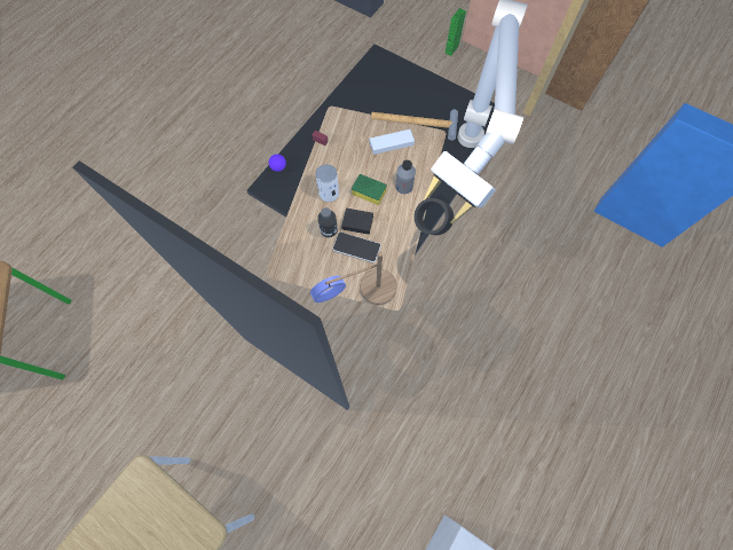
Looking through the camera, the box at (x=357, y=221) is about 1.49 m away.
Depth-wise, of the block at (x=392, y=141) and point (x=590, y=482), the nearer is the block at (x=392, y=141).
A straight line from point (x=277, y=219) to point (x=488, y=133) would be 1.61 m long.
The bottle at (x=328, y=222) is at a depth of 1.42 m.
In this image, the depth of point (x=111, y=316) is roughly 2.36 m.
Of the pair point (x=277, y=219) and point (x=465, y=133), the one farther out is point (x=277, y=219).
